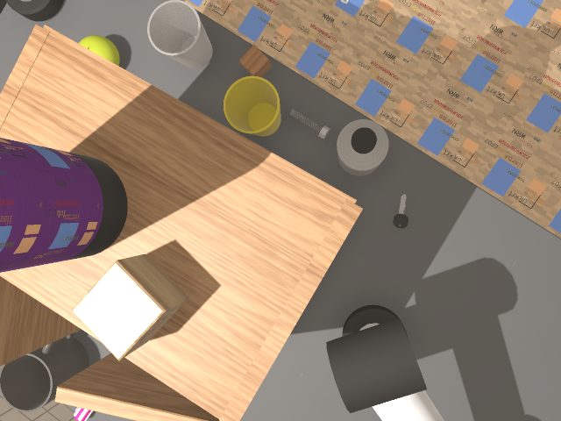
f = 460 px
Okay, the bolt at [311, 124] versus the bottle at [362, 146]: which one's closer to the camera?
the bottle
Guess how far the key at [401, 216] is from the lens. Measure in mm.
about 663 millimetres
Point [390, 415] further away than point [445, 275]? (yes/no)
no
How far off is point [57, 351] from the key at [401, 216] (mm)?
about 550 millimetres
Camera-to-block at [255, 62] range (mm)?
about 663 millimetres
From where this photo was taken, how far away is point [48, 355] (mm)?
about 661 millimetres
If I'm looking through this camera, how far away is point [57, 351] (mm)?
about 681 millimetres
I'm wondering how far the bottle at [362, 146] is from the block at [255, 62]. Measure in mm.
about 229 millimetres
